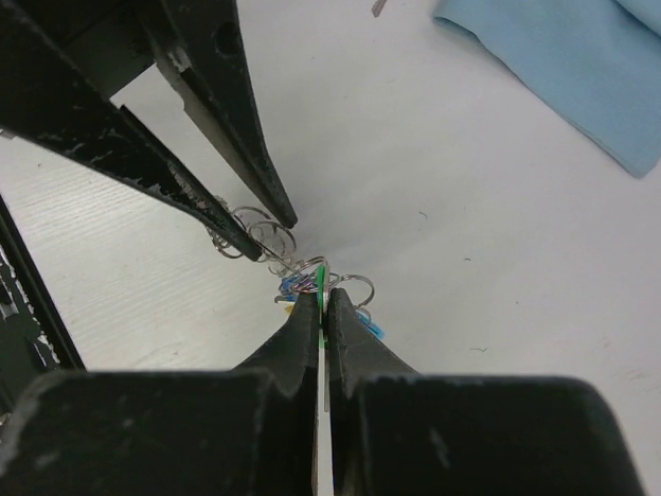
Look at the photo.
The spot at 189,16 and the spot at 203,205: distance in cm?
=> Around 5.6 cm.
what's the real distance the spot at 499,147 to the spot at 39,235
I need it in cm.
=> Somewhere around 39.6 cm.
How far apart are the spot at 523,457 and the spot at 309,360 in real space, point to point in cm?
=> Close to 5.7 cm.
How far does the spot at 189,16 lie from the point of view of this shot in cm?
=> That's 9.3 cm.
